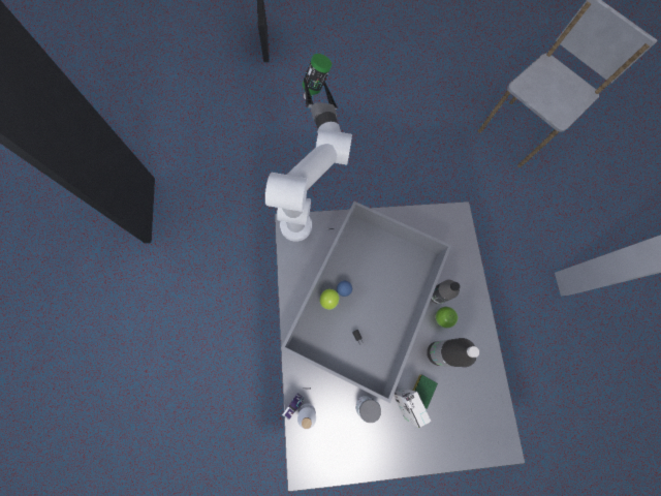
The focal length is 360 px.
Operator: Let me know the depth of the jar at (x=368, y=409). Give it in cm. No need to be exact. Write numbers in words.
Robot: One hundred nineteen centimetres
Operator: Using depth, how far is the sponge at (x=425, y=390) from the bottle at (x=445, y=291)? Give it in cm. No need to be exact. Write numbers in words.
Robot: Thirty-five centimetres
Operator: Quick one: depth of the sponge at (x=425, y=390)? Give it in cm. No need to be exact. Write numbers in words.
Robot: One hundred twenty-eight centimetres
